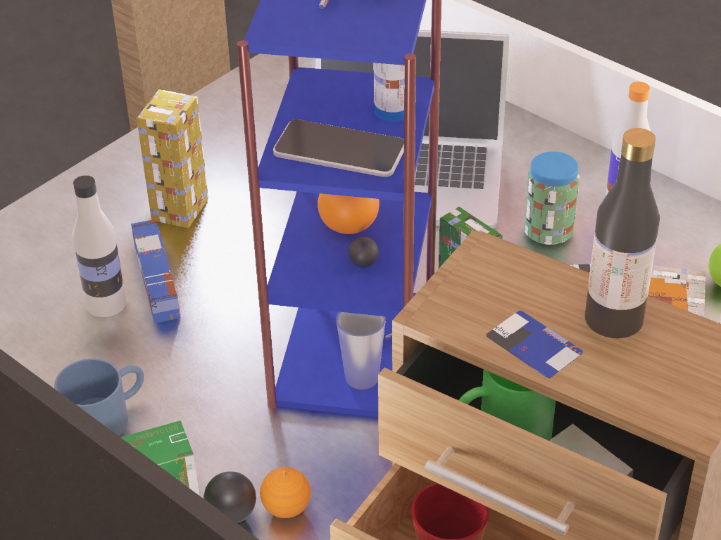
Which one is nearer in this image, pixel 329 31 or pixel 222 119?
pixel 329 31

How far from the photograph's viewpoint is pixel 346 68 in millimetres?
2386

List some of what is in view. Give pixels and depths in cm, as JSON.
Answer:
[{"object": "cup", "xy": [360, 347], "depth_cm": 194.1}, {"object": "card", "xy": [534, 344], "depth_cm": 146.4}]

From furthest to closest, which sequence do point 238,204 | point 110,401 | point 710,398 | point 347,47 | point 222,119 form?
point 222,119
point 238,204
point 110,401
point 347,47
point 710,398

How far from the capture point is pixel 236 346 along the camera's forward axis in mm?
2089

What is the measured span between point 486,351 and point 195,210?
0.944 meters

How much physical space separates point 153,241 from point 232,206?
17.6cm

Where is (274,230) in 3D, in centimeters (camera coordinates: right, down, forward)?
(-13.5, -6.2, 228.1)

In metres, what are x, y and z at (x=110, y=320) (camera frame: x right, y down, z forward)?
(-0.368, 0.075, 2.134)

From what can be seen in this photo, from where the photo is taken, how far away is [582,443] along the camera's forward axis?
1508mm

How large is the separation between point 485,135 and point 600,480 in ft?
3.716

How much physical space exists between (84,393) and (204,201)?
451 millimetres

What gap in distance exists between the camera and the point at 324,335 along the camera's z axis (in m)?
2.088

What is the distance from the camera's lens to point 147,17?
10.709 ft

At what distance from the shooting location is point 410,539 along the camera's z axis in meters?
1.632

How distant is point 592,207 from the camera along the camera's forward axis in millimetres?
2312

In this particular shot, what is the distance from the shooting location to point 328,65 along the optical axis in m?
2.386

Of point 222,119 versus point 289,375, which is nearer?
point 289,375
